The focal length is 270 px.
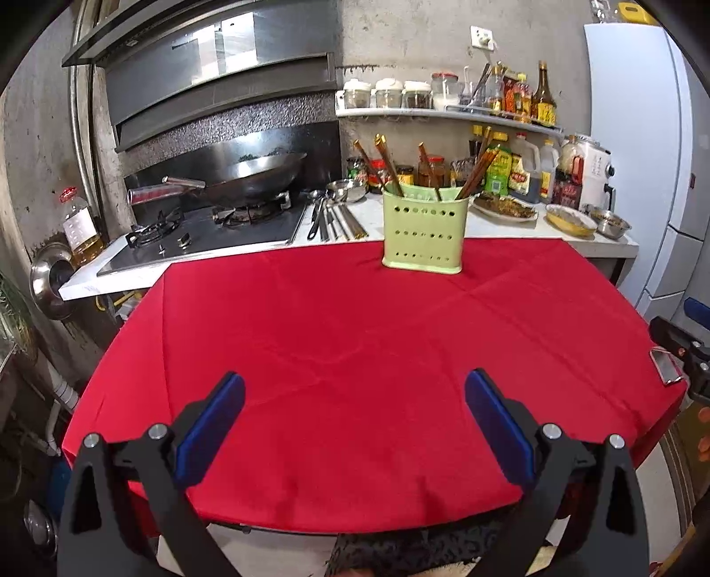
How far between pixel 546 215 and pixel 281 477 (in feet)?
3.133

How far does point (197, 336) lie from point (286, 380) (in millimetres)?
172

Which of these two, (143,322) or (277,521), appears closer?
(277,521)

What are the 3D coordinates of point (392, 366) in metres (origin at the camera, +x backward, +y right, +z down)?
(-0.304, 0.043, 0.077)

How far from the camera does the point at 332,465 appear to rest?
0.705ft

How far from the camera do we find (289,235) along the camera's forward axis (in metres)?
0.600

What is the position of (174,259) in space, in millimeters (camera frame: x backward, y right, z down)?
(-576, -452, -101)

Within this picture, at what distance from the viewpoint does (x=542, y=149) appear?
0.711m

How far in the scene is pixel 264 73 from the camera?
610 millimetres

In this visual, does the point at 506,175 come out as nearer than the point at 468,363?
No

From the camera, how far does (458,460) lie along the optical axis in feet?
0.679

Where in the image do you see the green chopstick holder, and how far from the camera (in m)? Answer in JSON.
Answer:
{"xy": [424, 233], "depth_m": 0.427}

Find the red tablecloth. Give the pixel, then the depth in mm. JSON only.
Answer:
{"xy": [355, 355], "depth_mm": 321}

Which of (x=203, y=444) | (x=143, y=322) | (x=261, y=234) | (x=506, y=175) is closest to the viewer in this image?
(x=203, y=444)

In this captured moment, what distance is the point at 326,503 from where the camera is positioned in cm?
18.5

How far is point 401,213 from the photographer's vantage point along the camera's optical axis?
41.0cm

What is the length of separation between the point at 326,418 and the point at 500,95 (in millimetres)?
1000

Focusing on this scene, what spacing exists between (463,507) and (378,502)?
75 millimetres

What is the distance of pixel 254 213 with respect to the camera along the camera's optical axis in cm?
69.0
